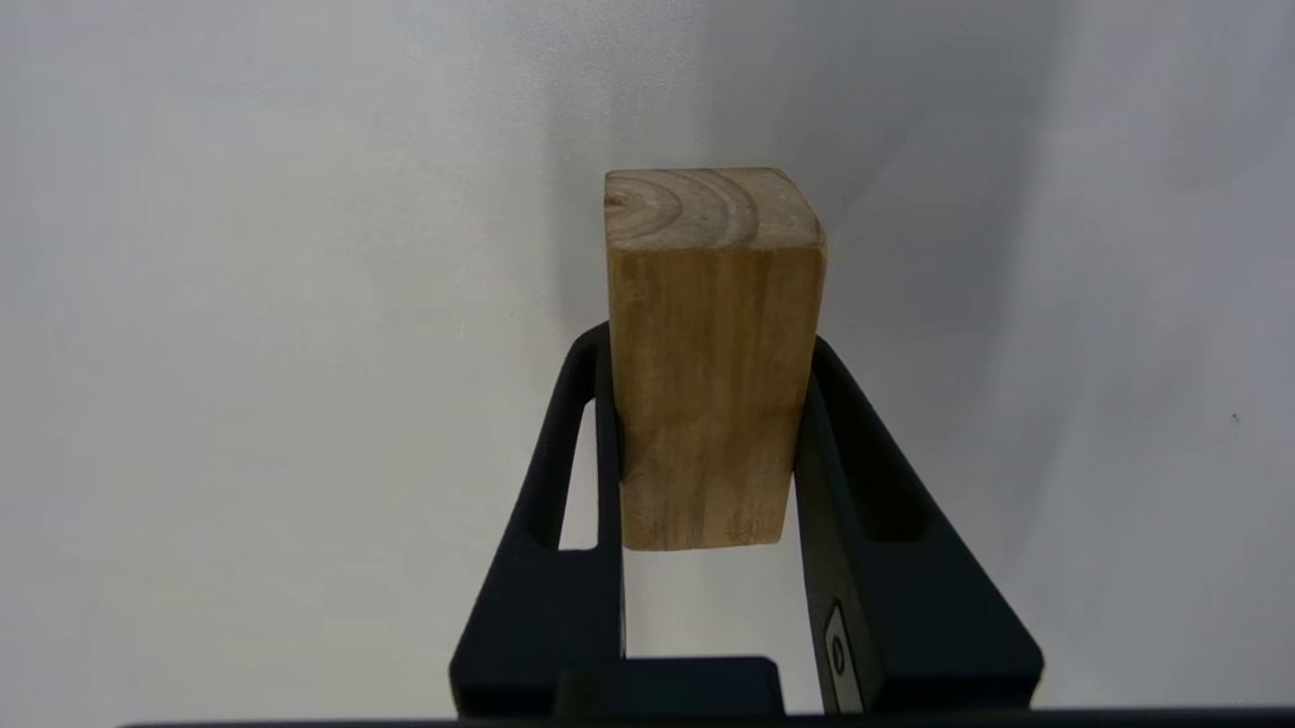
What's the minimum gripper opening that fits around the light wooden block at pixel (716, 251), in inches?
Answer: about 1.1 in
